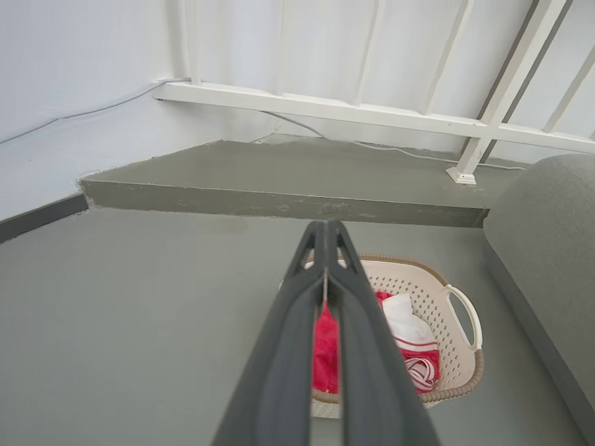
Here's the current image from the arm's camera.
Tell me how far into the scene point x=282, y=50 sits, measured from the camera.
25.8in
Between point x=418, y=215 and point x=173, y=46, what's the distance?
28.6in
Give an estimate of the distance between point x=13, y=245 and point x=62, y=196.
5.3in
